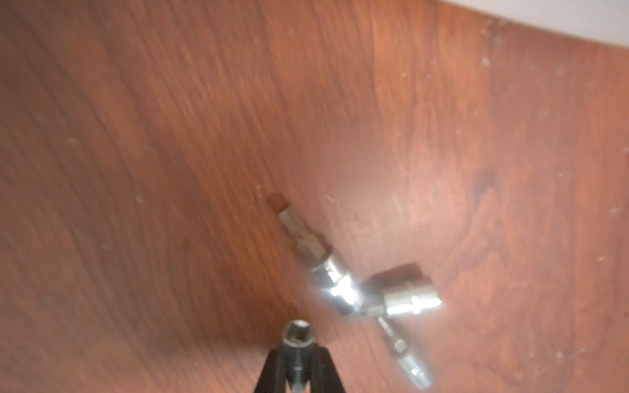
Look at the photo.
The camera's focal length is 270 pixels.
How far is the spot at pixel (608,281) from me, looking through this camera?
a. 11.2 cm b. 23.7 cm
a

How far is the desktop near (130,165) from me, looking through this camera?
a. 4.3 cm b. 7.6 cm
b

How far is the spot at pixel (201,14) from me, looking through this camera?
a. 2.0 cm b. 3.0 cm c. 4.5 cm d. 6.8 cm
d

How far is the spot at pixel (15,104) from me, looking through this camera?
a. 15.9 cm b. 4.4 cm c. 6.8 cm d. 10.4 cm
c

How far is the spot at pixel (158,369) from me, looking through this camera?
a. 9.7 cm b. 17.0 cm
a

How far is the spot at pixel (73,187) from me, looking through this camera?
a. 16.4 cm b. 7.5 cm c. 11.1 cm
b

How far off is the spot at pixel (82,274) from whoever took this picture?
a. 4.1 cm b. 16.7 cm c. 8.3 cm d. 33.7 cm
c

